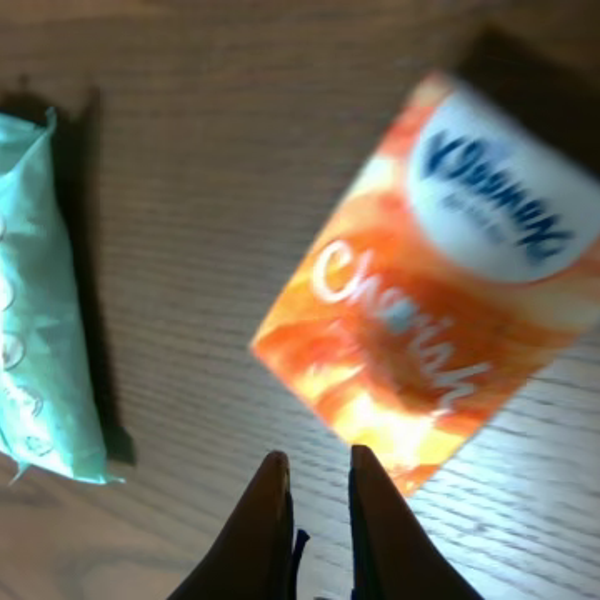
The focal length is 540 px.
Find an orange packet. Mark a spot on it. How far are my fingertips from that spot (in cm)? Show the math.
Where the fingertips would meet: at (307, 496), depth ≈ 9.5 cm
Orange packet: at (482, 250), depth ≈ 10.0 cm
Ahead = object depth - fingertip depth = 10.0 - 9.5 = 0.5 cm
Right of the fingertips ≈ 3.2 cm
Down from the fingertips ≈ -4.3 cm
Straight-line distance = √(ahead² + right² + down²) = √(0.5² + 3.2² + (-4.3)²) = 5.4 cm
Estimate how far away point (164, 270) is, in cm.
16.8
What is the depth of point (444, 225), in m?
0.102
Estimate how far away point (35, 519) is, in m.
0.232
